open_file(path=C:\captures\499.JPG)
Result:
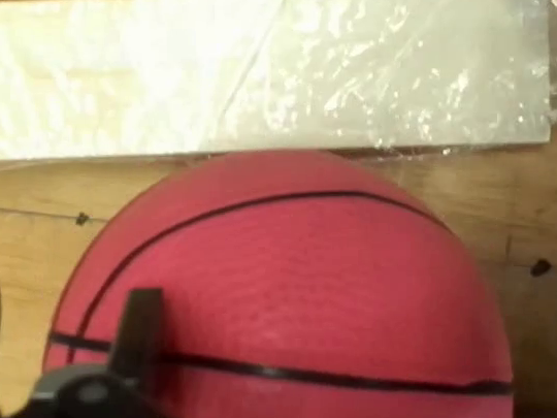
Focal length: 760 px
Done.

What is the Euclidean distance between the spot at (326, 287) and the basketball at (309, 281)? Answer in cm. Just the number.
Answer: 0.4
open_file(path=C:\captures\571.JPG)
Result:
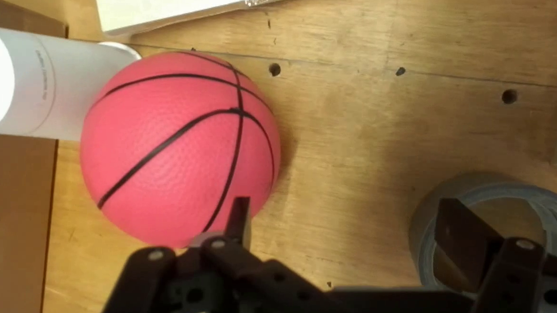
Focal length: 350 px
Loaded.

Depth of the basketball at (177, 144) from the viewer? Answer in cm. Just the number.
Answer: 17.8
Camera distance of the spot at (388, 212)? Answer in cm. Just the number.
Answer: 25.0
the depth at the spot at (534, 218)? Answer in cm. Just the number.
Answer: 22.7
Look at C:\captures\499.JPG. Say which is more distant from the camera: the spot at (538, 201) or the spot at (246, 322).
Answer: spot at (538, 201)
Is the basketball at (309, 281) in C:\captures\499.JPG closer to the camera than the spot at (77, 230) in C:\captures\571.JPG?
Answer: yes
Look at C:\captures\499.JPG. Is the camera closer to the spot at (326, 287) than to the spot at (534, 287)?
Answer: yes
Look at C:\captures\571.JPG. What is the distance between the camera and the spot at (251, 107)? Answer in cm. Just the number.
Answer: 20.0
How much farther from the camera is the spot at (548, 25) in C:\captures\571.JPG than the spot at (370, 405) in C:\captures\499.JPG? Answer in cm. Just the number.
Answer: 6.7
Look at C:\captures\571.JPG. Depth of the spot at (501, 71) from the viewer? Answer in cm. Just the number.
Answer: 22.6
